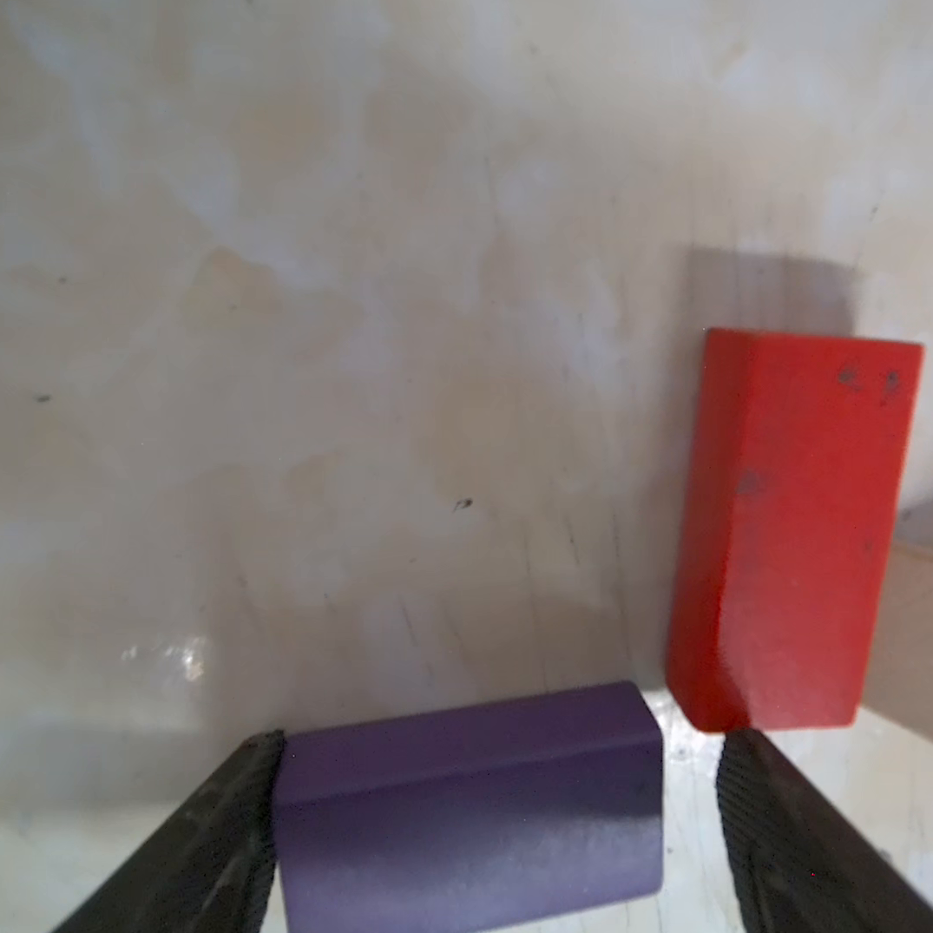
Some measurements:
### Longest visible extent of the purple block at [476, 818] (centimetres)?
5.9cm.

